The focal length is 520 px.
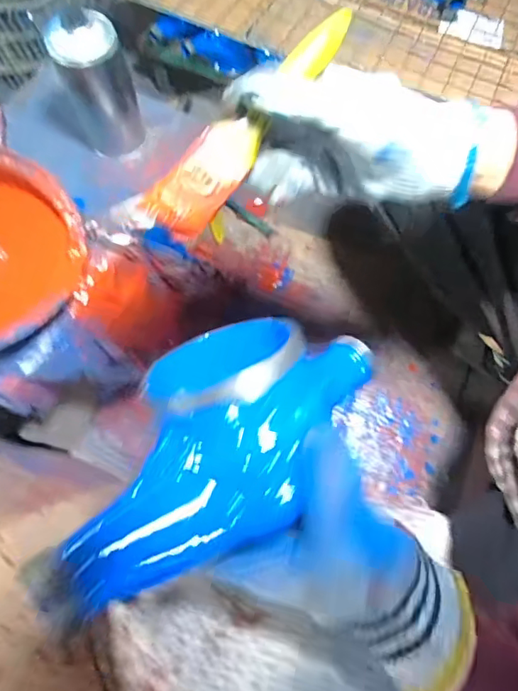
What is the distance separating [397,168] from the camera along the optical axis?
0.296 meters

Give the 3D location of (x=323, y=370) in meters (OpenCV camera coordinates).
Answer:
(0.038, 0.010, 0.300)

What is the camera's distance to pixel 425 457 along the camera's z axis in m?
0.751

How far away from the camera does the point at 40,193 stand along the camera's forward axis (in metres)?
0.525

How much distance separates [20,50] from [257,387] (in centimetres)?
85.4

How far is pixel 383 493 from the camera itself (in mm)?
742

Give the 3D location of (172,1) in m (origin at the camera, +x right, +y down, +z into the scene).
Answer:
(-0.133, -0.528, 0.719)

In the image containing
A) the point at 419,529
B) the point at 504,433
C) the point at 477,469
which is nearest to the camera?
the point at 419,529

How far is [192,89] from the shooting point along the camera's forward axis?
944 mm

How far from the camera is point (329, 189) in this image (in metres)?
0.345

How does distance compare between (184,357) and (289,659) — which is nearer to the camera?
(184,357)

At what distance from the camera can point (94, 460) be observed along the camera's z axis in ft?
2.502

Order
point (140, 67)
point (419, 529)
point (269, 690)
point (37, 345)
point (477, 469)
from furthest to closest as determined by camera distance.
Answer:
point (140, 67) > point (477, 469) > point (37, 345) > point (419, 529) > point (269, 690)

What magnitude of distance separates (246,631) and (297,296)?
1.764ft

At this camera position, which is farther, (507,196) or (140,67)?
(140,67)

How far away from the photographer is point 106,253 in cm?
55.0

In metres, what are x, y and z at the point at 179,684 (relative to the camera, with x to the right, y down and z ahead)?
(-0.038, 0.168, 0.316)

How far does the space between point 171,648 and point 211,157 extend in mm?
271

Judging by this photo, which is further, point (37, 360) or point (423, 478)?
point (423, 478)

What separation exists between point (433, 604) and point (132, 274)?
41.8cm

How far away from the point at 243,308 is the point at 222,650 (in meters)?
0.533

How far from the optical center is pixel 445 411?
0.762m

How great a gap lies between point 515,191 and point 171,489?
272 mm
